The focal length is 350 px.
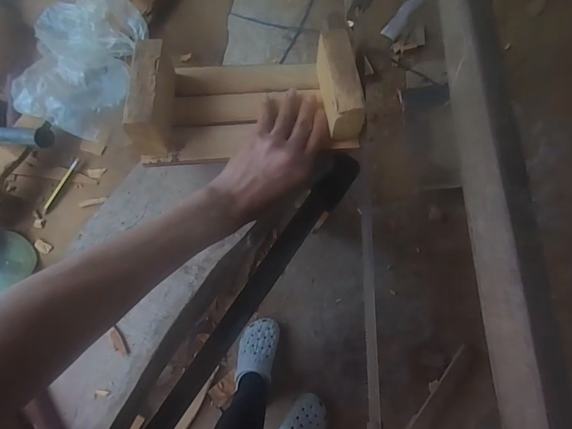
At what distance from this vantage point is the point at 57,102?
46.4 cm

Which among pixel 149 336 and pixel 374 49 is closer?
pixel 149 336

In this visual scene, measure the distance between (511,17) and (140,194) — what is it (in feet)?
4.64

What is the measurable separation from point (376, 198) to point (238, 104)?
2.742 ft

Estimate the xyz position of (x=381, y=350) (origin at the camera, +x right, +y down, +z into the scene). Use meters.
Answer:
(0.320, 0.454, 1.182)

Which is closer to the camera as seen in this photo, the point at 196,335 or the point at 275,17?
the point at 196,335

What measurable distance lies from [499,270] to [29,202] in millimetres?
632

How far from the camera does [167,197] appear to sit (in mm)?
453

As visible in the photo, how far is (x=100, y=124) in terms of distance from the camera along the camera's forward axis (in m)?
0.47

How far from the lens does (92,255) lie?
0.945 feet

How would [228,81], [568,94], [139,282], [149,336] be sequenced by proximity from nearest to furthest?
[139,282] < [149,336] < [228,81] < [568,94]

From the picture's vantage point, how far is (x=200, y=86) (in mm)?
458

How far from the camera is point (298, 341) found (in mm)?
1133

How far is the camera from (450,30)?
26.8 cm

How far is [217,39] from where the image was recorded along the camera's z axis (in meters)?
0.52

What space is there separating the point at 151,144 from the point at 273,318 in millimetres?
883

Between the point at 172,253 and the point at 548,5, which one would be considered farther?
the point at 548,5

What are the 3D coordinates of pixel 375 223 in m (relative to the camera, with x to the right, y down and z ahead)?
(0.301, 0.029, 1.187)

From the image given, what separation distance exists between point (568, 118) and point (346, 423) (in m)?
1.22

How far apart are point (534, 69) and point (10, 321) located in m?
1.55

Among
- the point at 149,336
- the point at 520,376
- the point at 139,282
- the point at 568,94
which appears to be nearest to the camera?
the point at 520,376

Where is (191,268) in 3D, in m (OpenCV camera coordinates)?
(-0.115, 0.067, 0.435)

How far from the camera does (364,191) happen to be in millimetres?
1176
